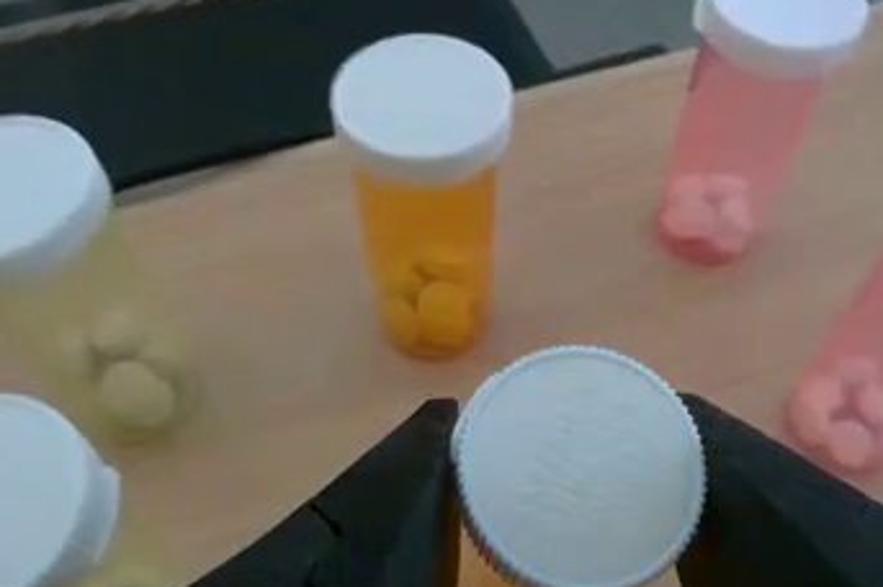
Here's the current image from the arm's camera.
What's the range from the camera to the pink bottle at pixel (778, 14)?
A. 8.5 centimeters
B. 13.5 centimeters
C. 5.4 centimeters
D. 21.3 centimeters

B

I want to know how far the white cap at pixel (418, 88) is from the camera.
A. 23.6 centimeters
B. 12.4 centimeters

B

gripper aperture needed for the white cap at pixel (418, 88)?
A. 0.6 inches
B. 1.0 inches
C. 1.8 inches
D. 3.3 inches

B

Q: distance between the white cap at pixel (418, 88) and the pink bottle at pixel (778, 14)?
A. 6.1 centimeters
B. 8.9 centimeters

A

